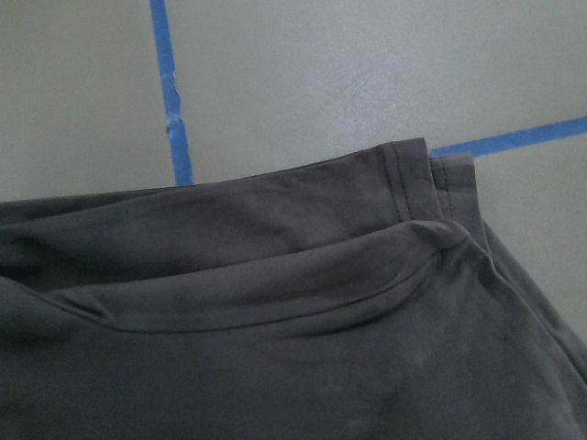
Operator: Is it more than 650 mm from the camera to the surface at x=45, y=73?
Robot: no
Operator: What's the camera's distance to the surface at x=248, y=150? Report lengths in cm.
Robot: around 24.3 cm
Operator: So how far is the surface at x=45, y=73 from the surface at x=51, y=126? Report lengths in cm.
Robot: around 4.1 cm
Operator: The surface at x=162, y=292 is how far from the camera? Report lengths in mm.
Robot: around 209 mm
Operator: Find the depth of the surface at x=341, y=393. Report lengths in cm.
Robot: around 19.7 cm
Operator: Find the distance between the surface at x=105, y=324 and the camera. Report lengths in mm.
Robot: around 203 mm
